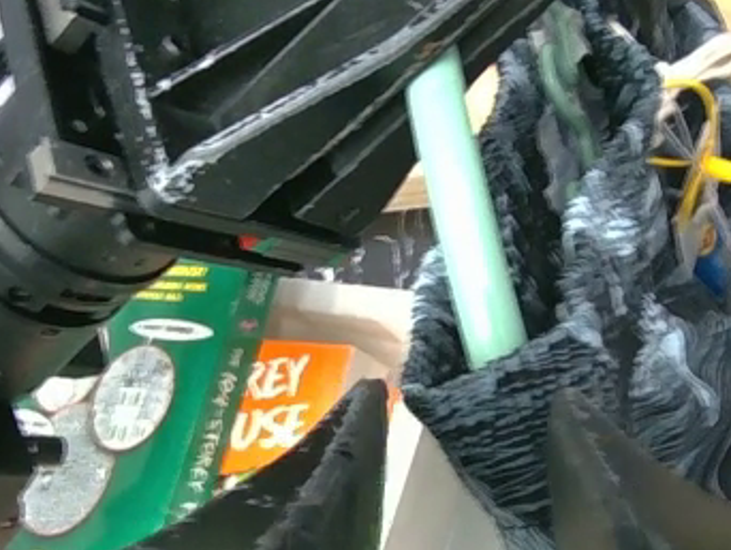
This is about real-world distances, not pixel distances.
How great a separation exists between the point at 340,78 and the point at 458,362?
0.058 meters

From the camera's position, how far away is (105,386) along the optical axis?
36.4 centimetres

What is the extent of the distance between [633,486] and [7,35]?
0.558ft

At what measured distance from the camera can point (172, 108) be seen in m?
0.179

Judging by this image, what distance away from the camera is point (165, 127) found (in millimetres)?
174

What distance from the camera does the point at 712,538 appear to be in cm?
7.6

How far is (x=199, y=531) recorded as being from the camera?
0.086m

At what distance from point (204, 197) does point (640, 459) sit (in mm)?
105

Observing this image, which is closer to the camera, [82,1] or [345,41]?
[345,41]

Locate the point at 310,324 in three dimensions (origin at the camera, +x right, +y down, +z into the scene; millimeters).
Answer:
(-23, 22, 375)

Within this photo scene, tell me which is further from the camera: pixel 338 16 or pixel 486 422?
pixel 338 16

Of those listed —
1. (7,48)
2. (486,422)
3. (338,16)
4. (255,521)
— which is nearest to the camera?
(255,521)

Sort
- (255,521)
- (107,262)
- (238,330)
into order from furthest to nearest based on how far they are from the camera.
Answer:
(238,330) > (107,262) > (255,521)

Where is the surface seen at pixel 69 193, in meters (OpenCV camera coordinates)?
(-0.056, -0.015, 0.169)

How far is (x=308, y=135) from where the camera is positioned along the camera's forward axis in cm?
16.8

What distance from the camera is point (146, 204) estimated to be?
172mm

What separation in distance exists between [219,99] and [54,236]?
0.196 feet

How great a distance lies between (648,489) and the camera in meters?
0.091

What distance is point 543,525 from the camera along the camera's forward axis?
0.149m

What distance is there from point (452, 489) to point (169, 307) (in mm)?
140

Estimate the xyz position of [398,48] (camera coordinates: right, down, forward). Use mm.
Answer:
(6, -42, 158)

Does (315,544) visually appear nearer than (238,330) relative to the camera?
Yes

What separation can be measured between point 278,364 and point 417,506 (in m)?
0.081
